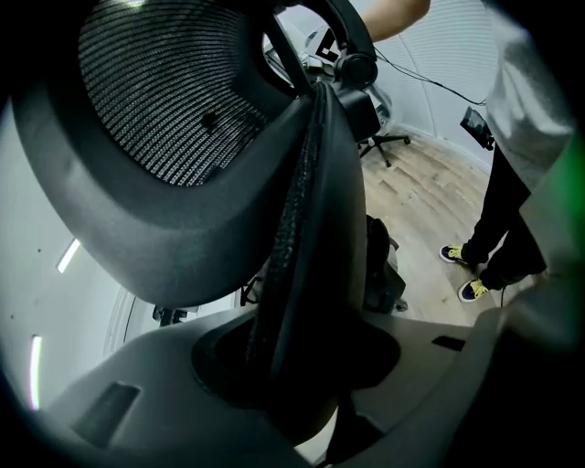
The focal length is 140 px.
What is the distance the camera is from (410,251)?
2.507ft

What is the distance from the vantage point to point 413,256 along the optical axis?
0.741 m

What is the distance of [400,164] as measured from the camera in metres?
1.036

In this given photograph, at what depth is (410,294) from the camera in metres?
0.665

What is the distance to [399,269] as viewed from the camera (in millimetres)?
780

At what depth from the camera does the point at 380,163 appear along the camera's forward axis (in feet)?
3.947

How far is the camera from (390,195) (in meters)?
1.017

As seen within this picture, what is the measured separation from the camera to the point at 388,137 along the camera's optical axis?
1097 mm

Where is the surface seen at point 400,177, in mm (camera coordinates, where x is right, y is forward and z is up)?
(980, 995, 520)

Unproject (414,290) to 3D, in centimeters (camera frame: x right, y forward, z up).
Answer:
(76.6, 65.8, -34.0)

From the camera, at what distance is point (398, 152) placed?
1096mm
